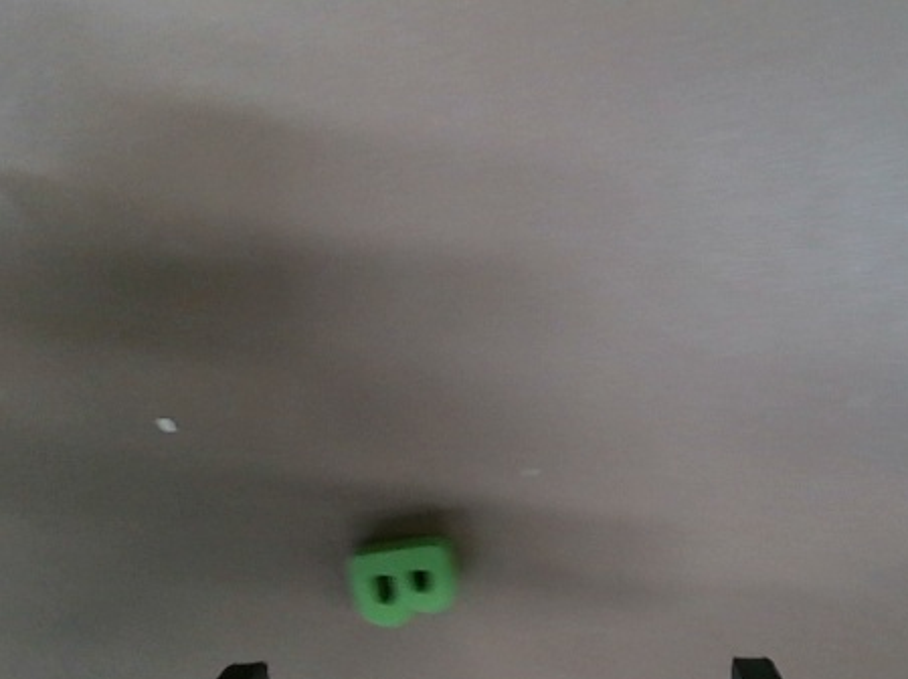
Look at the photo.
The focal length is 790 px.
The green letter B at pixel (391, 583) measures 33 millimeters across.
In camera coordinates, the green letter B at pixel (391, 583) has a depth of 245 millimeters.
